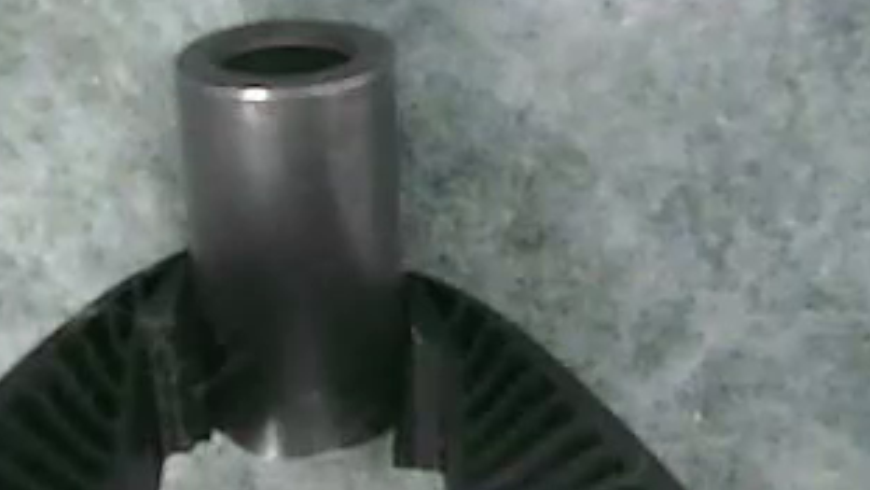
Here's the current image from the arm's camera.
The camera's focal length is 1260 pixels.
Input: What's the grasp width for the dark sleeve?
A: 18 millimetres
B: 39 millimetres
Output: A
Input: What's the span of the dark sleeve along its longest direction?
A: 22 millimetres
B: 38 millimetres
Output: B
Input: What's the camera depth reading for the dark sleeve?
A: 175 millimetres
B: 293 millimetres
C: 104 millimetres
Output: C
